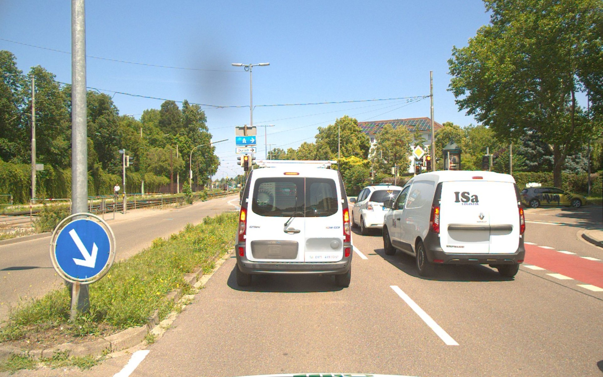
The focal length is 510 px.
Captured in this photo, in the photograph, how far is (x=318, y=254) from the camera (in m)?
7.23

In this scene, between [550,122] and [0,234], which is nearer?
[0,234]

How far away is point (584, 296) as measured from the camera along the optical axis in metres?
7.14

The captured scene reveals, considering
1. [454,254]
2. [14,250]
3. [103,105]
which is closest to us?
[454,254]

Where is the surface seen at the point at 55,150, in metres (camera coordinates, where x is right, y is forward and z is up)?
(-26.48, 53.47, 3.55)

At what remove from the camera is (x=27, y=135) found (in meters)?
53.3

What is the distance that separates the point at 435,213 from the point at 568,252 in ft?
18.4

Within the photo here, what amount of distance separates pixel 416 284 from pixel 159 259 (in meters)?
4.47

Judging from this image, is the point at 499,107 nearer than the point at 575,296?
No

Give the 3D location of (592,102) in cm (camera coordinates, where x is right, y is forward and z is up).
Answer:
(2822, 4995, 782)

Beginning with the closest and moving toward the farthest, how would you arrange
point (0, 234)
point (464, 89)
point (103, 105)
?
point (0, 234), point (464, 89), point (103, 105)

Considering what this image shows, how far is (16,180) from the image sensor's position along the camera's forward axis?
4094 cm

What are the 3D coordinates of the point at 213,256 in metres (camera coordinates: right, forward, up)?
(-1.83, 10.00, -1.34)

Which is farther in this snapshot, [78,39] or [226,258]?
[226,258]

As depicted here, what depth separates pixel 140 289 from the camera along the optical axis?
18.6ft

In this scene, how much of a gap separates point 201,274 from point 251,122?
23635mm

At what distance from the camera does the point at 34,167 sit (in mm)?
43678

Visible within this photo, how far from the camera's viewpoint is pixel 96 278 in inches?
204

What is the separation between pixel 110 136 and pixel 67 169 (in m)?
15.1

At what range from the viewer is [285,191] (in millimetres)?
9155

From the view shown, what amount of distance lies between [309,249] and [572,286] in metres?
4.23

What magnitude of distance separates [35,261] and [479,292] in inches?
354

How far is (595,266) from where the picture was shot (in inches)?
391
